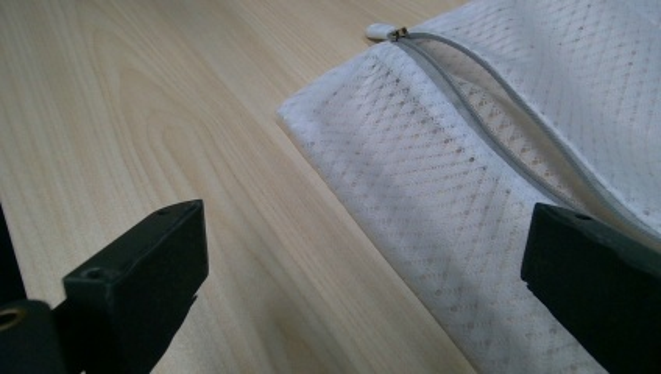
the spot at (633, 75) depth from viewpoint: 15.6 cm.
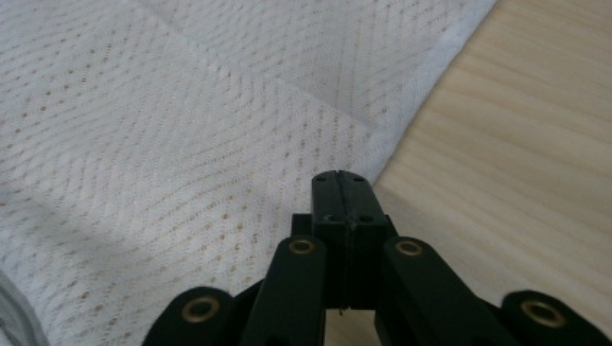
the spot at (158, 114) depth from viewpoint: 13.4 cm.
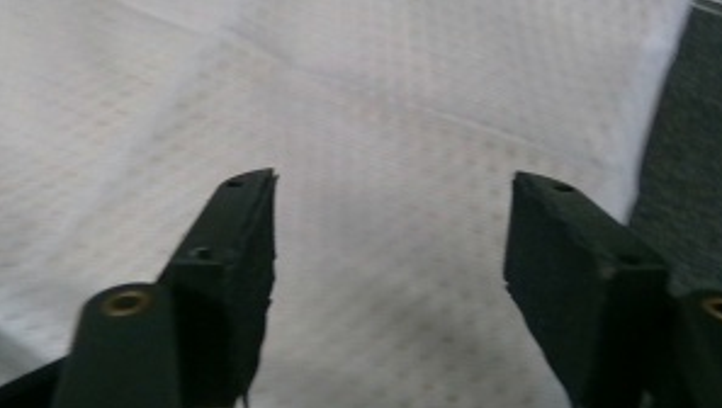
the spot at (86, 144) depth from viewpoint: 17.3 cm.
